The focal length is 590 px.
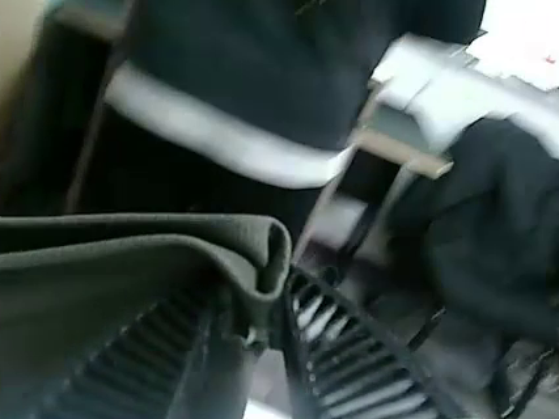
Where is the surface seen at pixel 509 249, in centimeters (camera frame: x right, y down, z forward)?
(71.2, 12.3, 182.6)

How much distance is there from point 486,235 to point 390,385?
1.869 meters

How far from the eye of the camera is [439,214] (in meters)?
1.865

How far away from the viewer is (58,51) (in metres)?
1.716

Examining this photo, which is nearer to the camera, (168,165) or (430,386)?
(430,386)

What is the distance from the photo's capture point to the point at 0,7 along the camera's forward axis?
138.6 centimetres

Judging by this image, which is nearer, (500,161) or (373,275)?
(500,161)

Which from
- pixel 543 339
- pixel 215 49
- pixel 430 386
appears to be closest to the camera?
pixel 430 386

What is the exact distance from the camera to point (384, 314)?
2.045 metres

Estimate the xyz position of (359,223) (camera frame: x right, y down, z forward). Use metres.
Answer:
(0.285, 0.049, 2.104)

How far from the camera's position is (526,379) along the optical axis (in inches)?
81.44

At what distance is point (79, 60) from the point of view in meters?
1.850

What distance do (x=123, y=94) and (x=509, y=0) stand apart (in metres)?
1.571

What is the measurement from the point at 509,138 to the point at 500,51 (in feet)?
1.312

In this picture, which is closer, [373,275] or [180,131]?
[180,131]

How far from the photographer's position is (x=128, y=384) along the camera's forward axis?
93 millimetres

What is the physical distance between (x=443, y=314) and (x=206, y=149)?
3.791 feet

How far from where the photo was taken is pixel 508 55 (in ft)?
6.781

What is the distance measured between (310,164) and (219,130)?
0.160m

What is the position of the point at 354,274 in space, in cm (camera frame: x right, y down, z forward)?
(27.5, 23.8, 217.7)

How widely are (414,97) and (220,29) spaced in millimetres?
1385

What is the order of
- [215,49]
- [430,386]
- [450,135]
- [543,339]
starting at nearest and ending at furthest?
[430,386] → [215,49] → [543,339] → [450,135]

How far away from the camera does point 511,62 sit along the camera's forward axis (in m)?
2.073
